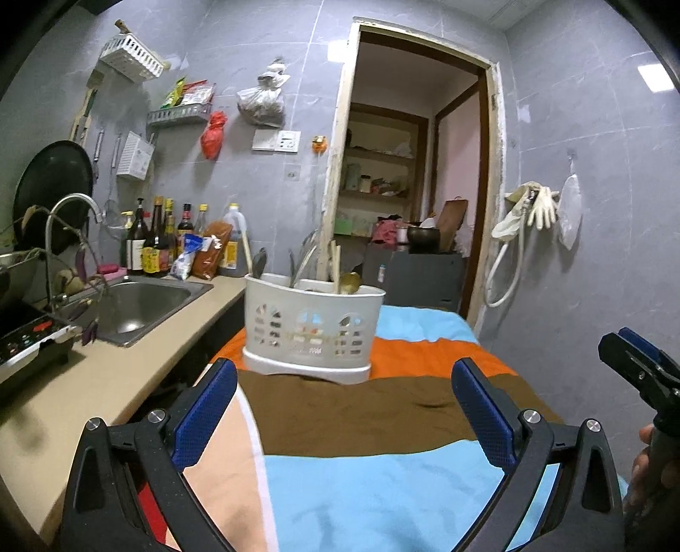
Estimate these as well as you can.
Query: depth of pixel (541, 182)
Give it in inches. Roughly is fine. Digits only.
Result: 31
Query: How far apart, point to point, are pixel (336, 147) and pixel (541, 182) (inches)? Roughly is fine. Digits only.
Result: 34
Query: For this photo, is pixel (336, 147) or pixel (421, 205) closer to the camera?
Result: pixel (336, 147)
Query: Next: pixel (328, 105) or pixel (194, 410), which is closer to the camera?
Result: pixel (194, 410)
